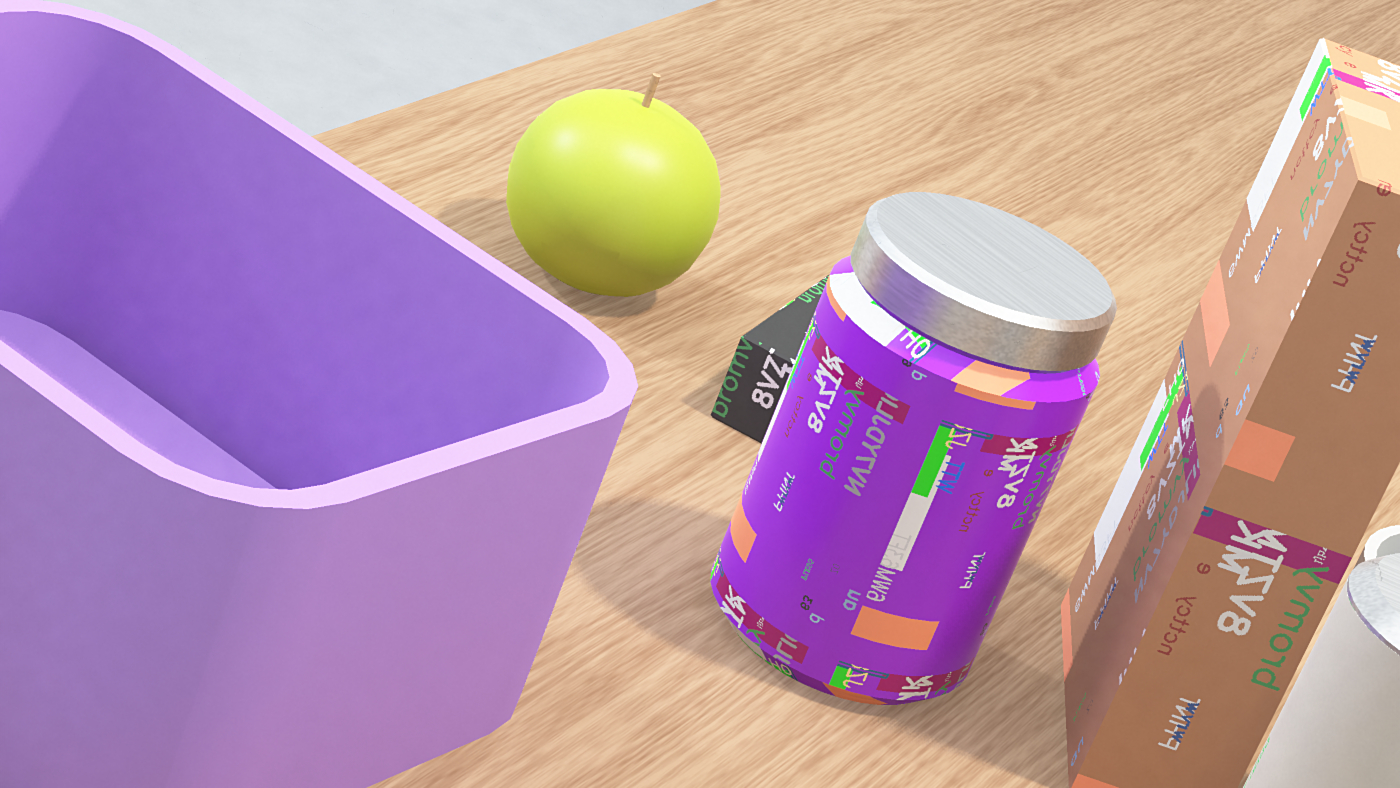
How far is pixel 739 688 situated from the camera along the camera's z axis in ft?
2.729

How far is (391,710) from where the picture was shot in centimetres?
73.0

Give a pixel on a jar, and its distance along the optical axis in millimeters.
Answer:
(912, 449), 807 millimeters

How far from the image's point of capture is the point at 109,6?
313.0cm

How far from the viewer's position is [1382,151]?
788mm

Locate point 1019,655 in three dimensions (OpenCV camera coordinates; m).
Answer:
(0.085, 0.069, 0.896)

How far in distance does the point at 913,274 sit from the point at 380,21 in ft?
8.452

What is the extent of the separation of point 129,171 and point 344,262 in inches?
2.78

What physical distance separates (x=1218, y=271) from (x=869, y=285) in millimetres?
116

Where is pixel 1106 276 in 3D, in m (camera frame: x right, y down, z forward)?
(0.139, -0.040, 1.157)

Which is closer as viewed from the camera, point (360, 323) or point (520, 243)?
point (360, 323)

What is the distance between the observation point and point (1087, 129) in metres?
1.284

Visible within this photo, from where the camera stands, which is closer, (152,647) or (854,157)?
(152,647)

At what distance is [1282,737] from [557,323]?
192 millimetres

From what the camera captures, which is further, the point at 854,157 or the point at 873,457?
the point at 854,157

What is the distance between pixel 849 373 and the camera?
2.661 feet

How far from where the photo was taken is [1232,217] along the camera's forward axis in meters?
1.253

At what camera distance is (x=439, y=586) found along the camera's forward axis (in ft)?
2.353
